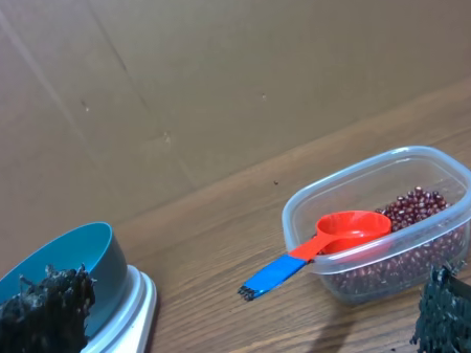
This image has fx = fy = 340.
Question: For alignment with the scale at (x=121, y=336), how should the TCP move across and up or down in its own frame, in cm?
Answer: left 14.1, down 23.2

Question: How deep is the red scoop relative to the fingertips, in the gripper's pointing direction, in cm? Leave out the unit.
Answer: 19.5

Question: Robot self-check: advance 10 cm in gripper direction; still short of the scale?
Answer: yes

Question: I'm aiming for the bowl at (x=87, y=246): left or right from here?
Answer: left

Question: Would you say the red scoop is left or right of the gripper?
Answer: right

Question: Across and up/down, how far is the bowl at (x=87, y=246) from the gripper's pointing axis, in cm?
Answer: left 22.3, down 20.6

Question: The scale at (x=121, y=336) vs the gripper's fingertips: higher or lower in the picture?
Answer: lower

